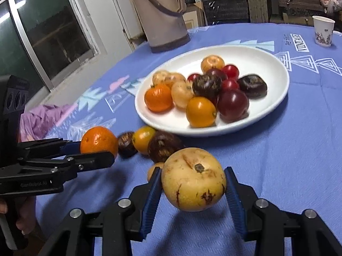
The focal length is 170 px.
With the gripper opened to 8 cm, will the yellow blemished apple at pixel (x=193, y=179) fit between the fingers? Yes
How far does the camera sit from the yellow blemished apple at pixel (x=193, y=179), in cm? 9.6 cm
